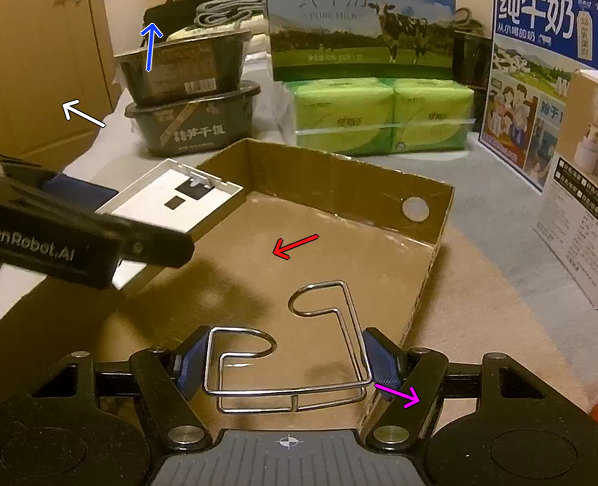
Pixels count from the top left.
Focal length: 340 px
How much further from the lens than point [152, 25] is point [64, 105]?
Approximately 21.1 cm
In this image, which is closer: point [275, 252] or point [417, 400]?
Point [417, 400]
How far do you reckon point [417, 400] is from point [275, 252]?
Approximately 24.2 cm
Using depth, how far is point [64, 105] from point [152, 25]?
Approximately 63.6 cm
